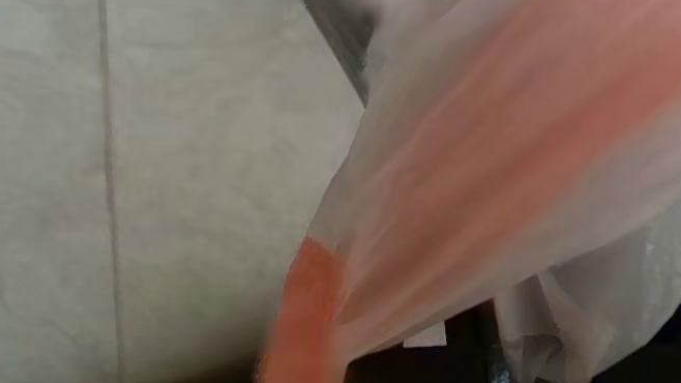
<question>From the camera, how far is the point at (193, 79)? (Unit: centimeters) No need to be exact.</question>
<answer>Around 42 cm.</answer>
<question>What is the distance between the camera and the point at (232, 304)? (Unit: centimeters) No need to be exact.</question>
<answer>Around 54 cm.</answer>
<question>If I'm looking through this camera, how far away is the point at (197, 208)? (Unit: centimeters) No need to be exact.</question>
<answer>Around 48 cm.</answer>
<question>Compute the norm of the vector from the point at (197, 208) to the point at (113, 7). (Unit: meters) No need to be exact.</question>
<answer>Around 0.15 m.</answer>
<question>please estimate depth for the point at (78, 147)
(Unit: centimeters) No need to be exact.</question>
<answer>Around 43 cm.</answer>
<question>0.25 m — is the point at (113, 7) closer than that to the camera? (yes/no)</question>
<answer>No.</answer>
